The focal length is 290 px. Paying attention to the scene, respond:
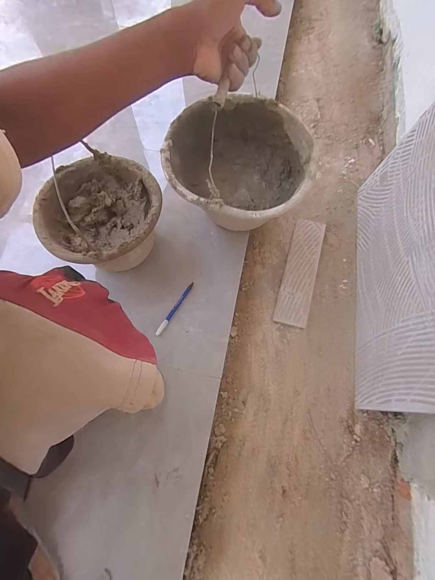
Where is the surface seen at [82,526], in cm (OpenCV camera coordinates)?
(-23.8, 41.7, 50.8)

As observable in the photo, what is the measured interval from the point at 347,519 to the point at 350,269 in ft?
1.773

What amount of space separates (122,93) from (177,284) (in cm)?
42.2

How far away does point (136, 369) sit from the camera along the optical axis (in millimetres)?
213

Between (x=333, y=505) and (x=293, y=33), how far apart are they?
154.0 centimetres

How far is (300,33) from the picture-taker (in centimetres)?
113.6

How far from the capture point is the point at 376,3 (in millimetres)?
1171

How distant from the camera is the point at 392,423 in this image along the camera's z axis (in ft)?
2.001

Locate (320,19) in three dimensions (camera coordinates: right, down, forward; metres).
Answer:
(0.419, -1.101, 1.168)

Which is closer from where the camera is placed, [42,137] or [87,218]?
[42,137]

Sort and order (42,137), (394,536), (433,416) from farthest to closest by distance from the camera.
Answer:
(394,536)
(433,416)
(42,137)

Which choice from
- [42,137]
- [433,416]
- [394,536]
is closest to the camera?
[42,137]

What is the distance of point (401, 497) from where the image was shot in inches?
21.63

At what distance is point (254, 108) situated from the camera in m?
0.567

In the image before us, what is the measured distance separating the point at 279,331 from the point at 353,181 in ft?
1.699

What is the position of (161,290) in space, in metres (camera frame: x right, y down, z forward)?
(-0.133, 0.001, 0.681)

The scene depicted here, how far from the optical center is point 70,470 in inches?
21.48

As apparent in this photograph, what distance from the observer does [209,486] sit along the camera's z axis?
22.50 inches

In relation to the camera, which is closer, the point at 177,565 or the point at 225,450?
the point at 177,565

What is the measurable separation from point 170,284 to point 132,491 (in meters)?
0.418

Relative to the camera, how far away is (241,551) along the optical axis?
0.533 m

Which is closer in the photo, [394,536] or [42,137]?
[42,137]

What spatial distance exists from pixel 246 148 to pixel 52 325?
0.627m
